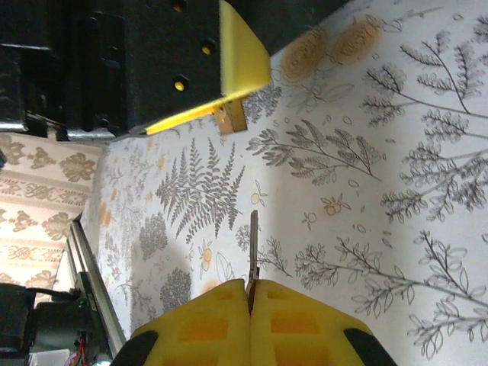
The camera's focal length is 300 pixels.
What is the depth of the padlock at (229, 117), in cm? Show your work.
Actual span ≈ 1.4 cm
Endpoints: (217, 120), (244, 114)
Span in the image = √((244 - 217)² + (120 - 114)²) = 28 px
Distance = focal length × actual span / span in the image = 300 × 1.4 / 28 = 15.0 cm
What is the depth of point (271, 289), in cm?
8.3
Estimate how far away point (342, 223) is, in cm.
15.4
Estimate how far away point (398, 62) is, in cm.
14.9
